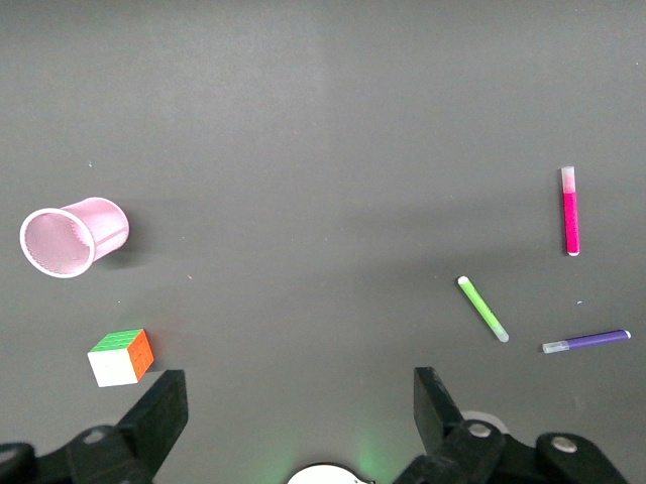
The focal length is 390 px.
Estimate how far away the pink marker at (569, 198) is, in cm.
57.4
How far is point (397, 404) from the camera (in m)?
0.66
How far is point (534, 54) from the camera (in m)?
0.50
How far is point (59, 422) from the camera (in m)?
0.68
